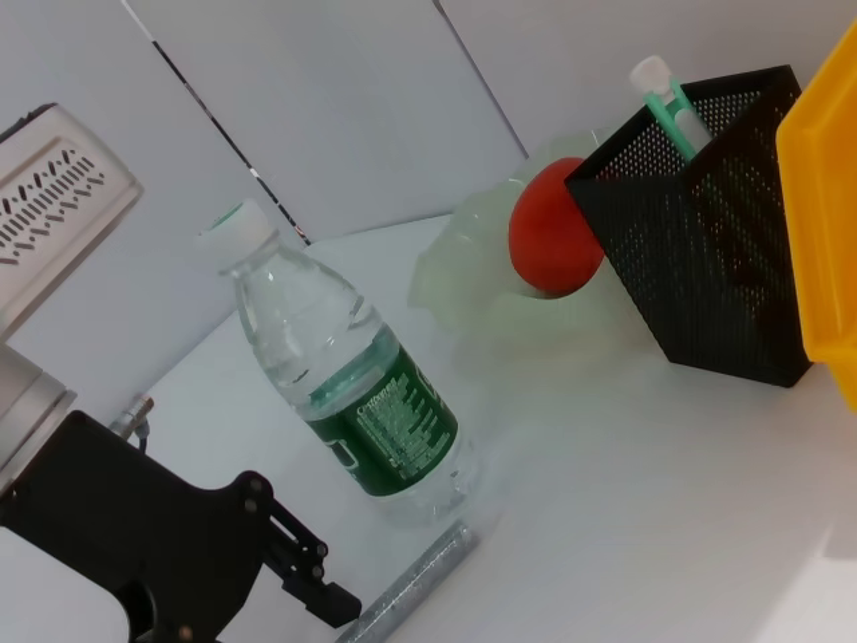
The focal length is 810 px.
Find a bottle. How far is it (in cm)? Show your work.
Location: (328, 354)
Edge pixels: (223, 215), (450, 512)
Size in the image = sqrt((450 - 223)^2 + (512 - 215)^2) = 374 px
Real size ≈ 17.9 cm
Distance from the camera = focal length * real size / size in the image = 810 * 17.9 / 374 = 38.8 cm
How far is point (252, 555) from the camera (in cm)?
30.2
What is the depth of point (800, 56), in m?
0.467
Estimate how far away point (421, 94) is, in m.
0.693
